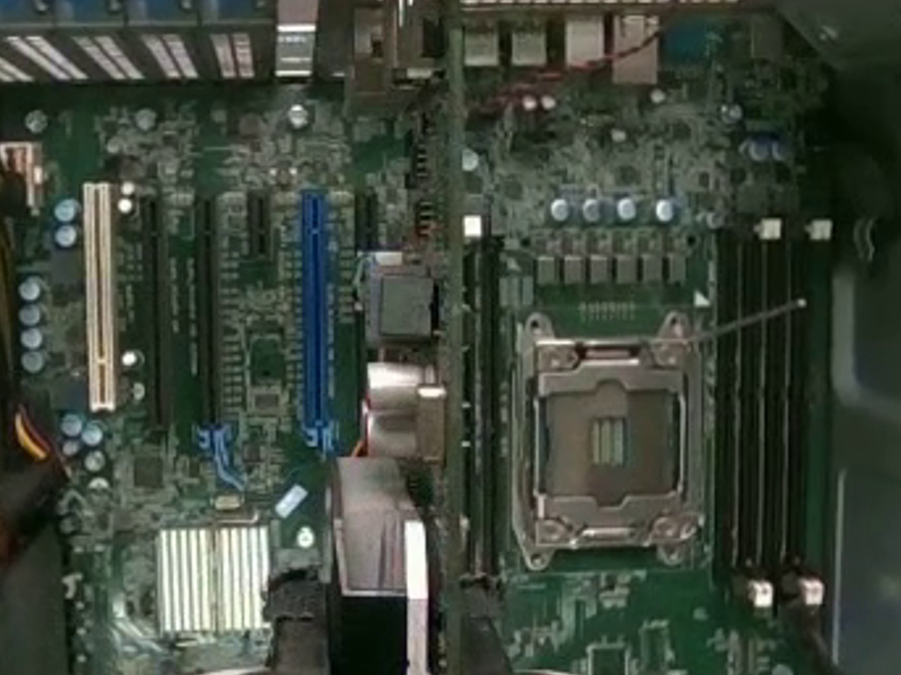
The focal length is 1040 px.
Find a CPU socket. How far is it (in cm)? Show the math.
Position in the image: (605, 418)
Opposite edges: (606, 341), (610, 548)
Apparent size = √((610 − 606)² + (548 − 341)²) = 207 px
True size ≈ 8.3 cm
Distance from the camera = focal length × true size ÷ apparent size = 1040 × 8.3 ÷ 207 = 41.7 cm
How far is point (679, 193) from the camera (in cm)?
40.7
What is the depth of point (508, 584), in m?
0.41
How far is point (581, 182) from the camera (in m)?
0.41
